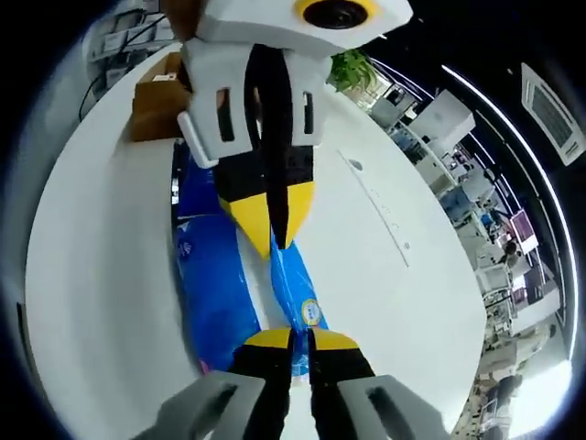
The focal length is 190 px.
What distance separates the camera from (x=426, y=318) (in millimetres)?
268

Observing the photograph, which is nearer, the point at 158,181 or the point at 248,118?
the point at 248,118

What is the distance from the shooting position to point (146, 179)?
0.521ft

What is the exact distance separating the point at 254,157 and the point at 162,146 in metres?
0.21

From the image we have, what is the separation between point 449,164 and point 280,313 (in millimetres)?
5664

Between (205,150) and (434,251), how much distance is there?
0.52m

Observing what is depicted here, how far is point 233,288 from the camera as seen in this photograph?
10.9 cm

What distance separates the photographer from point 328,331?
3.99 inches

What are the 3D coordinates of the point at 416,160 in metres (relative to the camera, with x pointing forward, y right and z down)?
(3.514, 2.542, -1.707)

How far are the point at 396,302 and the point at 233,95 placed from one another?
0.966 ft

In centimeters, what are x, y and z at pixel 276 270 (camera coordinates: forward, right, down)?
(12.5, -1.6, 2.2)

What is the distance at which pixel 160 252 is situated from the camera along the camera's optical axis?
5.46 inches

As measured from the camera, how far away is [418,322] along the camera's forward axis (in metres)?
0.25

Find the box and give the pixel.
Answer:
[154, 108]

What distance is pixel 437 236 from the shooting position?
475 mm

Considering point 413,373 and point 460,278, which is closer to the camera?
point 413,373

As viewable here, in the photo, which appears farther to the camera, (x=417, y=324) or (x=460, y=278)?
(x=460, y=278)

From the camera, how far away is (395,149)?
75.0 centimetres
